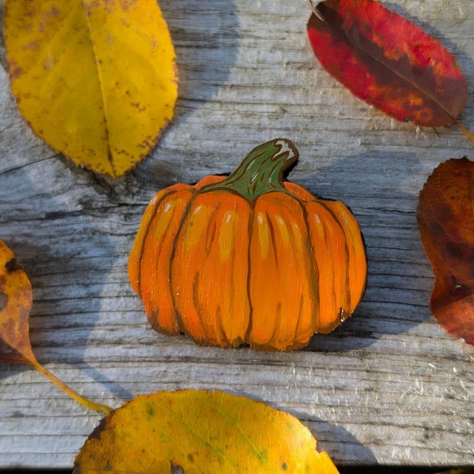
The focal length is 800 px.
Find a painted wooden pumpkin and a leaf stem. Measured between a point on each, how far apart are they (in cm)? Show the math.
Painted wooden pumpkin: pixel (248, 257), depth ≈ 16.5 cm
Leaf stem: pixel (70, 390), depth ≈ 17.7 cm
Gap across the image ≈ 4.9 cm
Depth gap = 17.7 − 16.5 = 1.2 cm
Distance = √(gap across the image² + depth gap²) = √(4.9² + 1.2²) = 5.0 cm
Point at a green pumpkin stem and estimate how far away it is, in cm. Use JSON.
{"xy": [260, 170], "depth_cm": 16.8}
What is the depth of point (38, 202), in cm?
19.2
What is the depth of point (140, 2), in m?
0.183
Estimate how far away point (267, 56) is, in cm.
19.9
